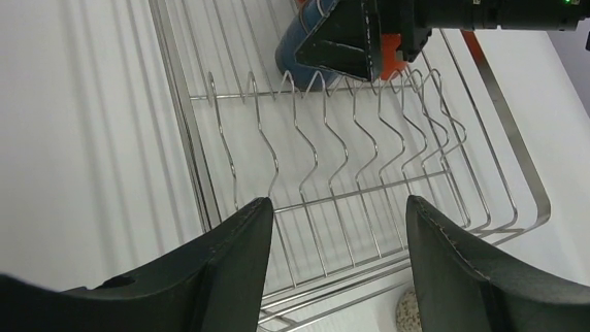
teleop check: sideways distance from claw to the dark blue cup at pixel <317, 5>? Maybe 1.8 cm left.
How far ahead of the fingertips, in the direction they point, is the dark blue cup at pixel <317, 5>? Roughly 22.9 cm.
